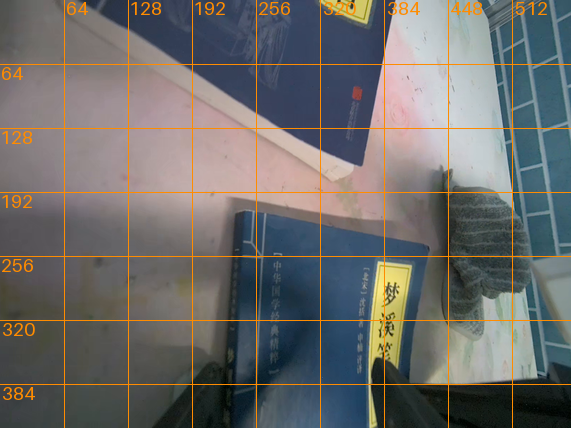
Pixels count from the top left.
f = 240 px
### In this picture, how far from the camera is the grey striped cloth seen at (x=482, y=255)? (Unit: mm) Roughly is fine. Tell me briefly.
212 mm, roughly.

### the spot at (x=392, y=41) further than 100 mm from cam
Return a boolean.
True

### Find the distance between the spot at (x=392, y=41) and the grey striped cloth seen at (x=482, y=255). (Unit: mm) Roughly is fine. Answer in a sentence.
I'd say 200 mm.

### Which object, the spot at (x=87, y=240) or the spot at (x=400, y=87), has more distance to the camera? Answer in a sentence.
The spot at (x=400, y=87) is further away.

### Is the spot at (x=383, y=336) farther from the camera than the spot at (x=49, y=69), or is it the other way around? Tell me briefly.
The spot at (x=383, y=336).

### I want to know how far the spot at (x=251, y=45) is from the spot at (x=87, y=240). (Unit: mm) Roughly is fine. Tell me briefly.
Roughly 97 mm in a straight line.

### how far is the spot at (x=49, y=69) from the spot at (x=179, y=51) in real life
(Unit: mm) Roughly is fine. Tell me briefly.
About 39 mm.

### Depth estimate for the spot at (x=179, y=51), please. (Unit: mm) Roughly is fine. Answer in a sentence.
The spot at (x=179, y=51) sits about 96 mm away.

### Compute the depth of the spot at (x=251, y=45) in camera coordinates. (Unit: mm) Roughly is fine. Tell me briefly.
Around 112 mm.

